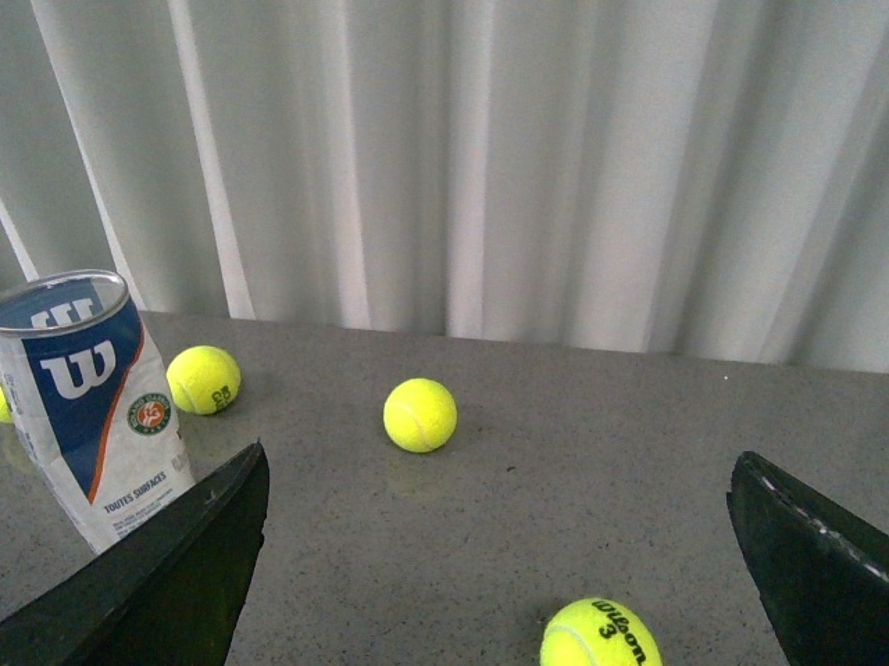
- What is the projected distance from the fingertips to the can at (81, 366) along the approach direction?
(1) 0.32 m
(2) 0.08 m
(3) 0.16 m
- 3
- Does reaching the can mean moving the hand left or right?
(1) right
(2) left
- 2
